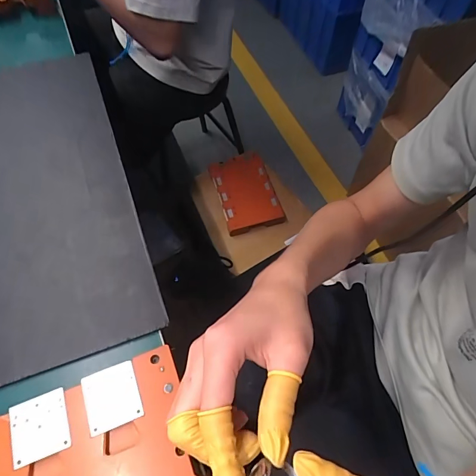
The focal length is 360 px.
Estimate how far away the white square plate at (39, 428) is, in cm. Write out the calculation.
Edges: (62, 387), (14, 469)
Actual span ≈ 7.8 cm
Span in the image = sqrt((62 - 14)^2 + (469 - 387)^2) = 95 px
Depth = focal length * actual span / span in the image = 360 * 7.8 / 95 = 29.6 cm
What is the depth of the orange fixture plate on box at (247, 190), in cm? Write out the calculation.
Edges: (235, 156), (257, 226)
Actual span ≈ 22.7 cm
Span in the image = sqrt((257 - 235)^2 + (226 - 156)^2) = 73 px
Depth = focal length * actual span / span in the image = 360 * 22.7 / 73 = 111.9 cm
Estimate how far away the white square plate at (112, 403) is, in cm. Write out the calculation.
Edges: (102, 369), (117, 427)
Actual span ≈ 5.1 cm
Span in the image = sqrt((117 - 102)^2 + (427 - 369)^2) = 60 px
Depth = focal length * actual span / span in the image = 360 * 5.1 / 60 = 30.6 cm
